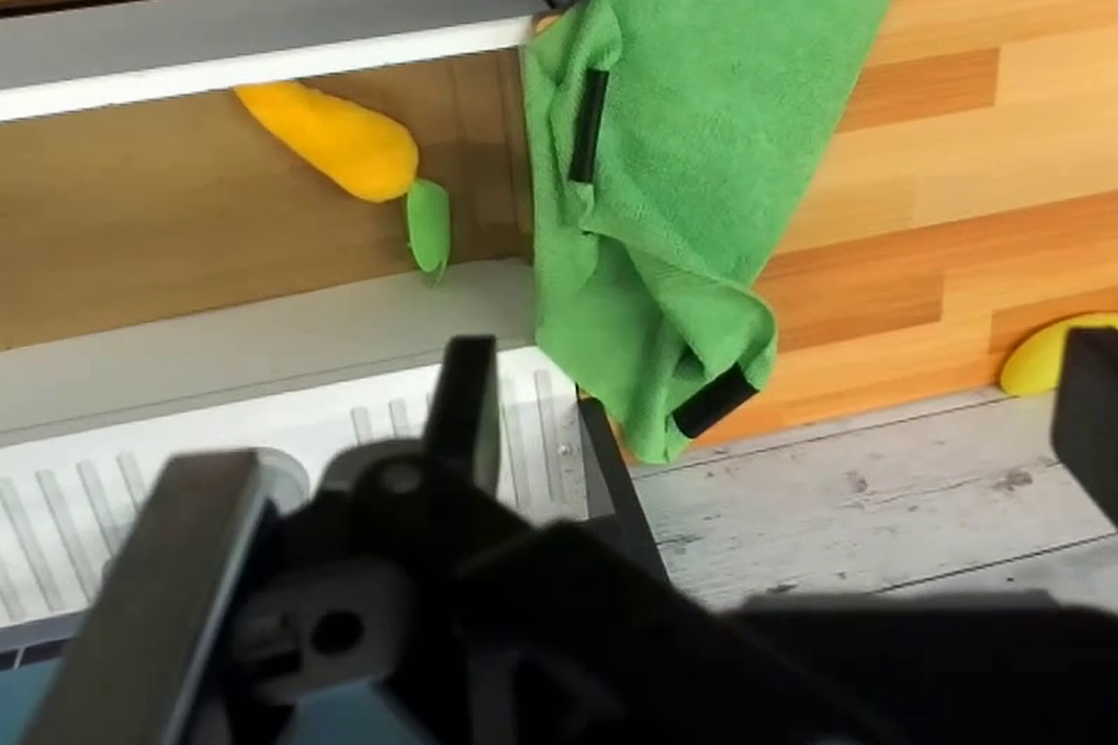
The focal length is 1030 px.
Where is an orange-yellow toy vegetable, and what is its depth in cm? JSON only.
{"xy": [340, 141], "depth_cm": 51.1}
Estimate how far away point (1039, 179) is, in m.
0.53
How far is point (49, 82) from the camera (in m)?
0.43
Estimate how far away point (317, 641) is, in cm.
9.7
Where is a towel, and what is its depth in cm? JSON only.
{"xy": [735, 85], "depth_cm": 45.9}
